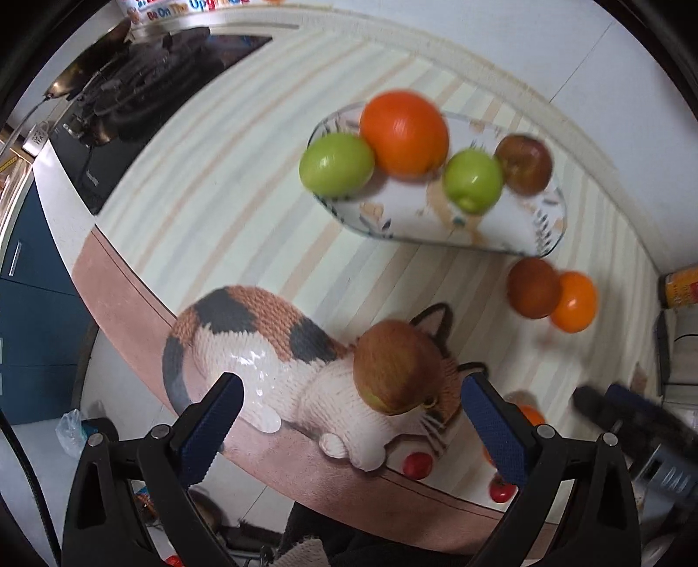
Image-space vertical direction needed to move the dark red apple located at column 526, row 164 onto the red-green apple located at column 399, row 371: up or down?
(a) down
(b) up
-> a
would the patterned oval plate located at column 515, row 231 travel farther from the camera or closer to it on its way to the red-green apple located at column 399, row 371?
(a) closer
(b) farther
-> a
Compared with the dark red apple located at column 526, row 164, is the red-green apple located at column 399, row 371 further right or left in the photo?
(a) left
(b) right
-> a
